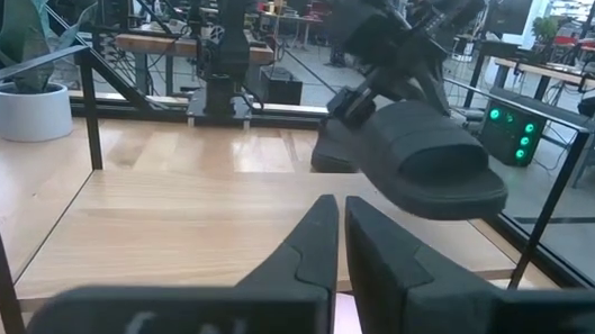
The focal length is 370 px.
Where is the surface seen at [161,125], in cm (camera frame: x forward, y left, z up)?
(69.1, 25.8, 7.9)

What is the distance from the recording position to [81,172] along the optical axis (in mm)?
487

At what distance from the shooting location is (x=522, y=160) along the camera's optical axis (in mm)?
3125

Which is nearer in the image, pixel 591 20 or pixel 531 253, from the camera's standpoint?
pixel 531 253

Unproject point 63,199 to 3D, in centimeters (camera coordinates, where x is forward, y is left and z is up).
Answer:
(42.5, 27.1, -3.8)

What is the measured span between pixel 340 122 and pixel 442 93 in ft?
0.369

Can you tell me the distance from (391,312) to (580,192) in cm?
343.9

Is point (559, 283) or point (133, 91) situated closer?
point (559, 283)

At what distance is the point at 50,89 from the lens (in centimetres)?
58.8

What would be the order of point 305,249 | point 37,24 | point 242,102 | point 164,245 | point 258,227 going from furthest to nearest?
point 242,102 → point 37,24 → point 258,227 → point 164,245 → point 305,249

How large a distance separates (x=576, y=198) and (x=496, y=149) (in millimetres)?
804

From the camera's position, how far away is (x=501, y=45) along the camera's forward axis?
3430mm

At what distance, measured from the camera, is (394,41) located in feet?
1.187

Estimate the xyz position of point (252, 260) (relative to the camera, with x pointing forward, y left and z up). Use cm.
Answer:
(29.9, 3.7, -7.6)

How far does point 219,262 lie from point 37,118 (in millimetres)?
444

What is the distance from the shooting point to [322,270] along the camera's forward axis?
6.4 cm

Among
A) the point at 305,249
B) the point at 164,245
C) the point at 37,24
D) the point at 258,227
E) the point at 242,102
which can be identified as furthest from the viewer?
the point at 242,102

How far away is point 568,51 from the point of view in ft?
9.974

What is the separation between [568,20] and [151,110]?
12.476 feet

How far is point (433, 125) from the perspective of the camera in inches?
12.26

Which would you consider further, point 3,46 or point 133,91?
point 133,91

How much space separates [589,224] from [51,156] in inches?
113.94

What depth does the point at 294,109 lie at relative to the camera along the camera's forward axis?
0.812m
